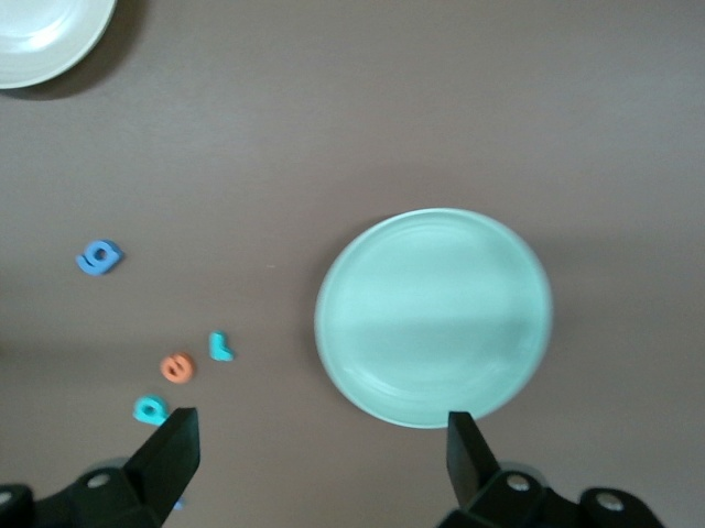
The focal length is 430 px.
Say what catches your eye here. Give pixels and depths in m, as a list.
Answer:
- green plate (432, 317): 0.386 m

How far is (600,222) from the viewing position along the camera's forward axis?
37.8cm

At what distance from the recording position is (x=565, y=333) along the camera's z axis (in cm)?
39.8

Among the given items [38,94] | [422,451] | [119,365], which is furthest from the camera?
[422,451]

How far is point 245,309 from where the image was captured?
38.3 cm

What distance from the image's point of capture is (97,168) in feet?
1.165

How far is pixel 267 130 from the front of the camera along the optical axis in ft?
1.159

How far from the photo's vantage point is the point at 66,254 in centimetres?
36.8

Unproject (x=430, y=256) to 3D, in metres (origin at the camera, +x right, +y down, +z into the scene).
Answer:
(0.065, -0.008, 0.374)

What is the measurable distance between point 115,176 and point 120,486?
0.318m

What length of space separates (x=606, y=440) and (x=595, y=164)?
273mm

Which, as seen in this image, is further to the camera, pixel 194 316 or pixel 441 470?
pixel 441 470

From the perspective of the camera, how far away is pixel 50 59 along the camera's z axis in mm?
322

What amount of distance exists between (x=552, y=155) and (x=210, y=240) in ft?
0.998

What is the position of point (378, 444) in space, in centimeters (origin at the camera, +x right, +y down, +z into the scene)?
(2.2, 17.5, 41.5)

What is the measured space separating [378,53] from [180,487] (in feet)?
1.083

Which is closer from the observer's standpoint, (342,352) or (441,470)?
(342,352)

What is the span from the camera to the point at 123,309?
1.245 feet
